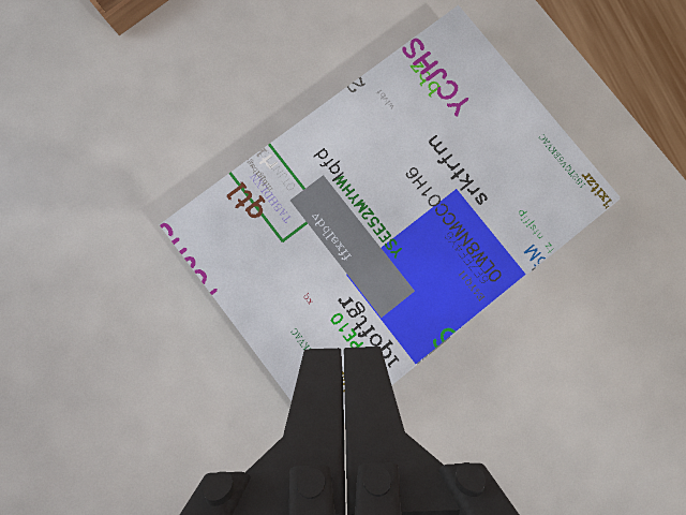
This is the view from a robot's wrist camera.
Depth estimate for the book at (x=391, y=208), please. Reply in plain English.
Its depth is about 180 mm.
Between the spot at (x=157, y=116) and the book at (x=391, y=208), what's the distance? Reply in plain English.
About 146 mm.
At what distance from the camera does the spot at (x=605, y=3) appear? Reply in plain English.
Maybe 208 mm.
If I'm looking through this camera, how far away is the spot at (x=299, y=325)? Reply in plain English.
Roughly 174 mm from the viewpoint.
How much is the distance from the spot at (x=237, y=237) to the spot at (x=605, y=3)? Reply in plain English.
Close to 263 mm.
